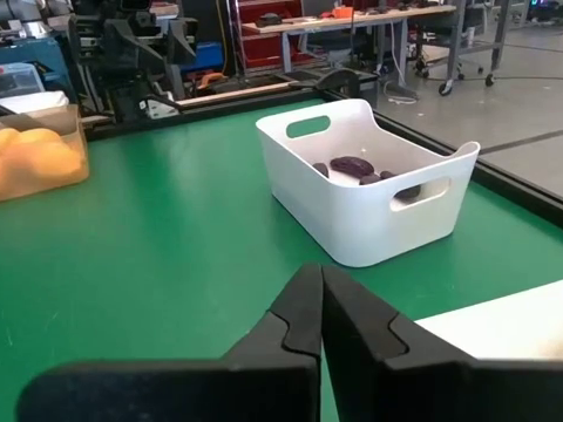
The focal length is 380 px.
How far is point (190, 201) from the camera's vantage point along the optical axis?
0.436m

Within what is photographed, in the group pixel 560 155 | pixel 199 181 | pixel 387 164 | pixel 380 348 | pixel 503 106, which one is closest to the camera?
pixel 380 348

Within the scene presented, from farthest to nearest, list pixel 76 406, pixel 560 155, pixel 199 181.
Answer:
pixel 560 155
pixel 199 181
pixel 76 406

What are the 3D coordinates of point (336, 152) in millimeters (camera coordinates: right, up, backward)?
(67, 71, -463)

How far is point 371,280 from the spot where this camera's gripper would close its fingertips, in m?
0.201

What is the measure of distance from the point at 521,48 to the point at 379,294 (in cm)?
518.9

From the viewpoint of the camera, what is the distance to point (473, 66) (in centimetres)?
378.6

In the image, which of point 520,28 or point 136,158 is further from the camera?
point 520,28

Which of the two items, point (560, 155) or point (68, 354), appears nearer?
point (68, 354)

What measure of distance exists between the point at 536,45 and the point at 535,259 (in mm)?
5290

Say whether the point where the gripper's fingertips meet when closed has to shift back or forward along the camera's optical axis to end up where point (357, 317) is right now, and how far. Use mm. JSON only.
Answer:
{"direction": "back", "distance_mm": 36}

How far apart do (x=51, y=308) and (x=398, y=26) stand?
3929 millimetres

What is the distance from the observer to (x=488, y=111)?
283.6 cm

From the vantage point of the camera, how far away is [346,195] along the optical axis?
0.883 ft

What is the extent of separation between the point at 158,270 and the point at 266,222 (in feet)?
0.373

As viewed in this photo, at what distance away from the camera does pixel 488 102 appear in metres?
3.012

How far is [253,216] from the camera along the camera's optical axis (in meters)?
0.396

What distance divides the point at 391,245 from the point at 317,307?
0.803ft

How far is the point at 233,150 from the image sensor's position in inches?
22.06

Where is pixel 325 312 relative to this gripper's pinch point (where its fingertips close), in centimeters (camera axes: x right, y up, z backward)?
(-0.2, -0.4, 2.1)

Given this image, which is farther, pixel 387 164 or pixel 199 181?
pixel 199 181

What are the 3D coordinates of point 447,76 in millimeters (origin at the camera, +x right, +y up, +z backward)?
(1490, 1205, -3378)

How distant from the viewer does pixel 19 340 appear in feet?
0.906

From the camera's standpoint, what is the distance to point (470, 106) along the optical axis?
9.748 ft

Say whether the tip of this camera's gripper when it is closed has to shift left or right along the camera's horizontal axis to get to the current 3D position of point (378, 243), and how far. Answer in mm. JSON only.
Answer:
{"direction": "right", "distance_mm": 65}

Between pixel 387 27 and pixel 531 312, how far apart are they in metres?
3.985

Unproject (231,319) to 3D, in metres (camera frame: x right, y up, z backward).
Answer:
(-0.036, -0.079, -0.276)
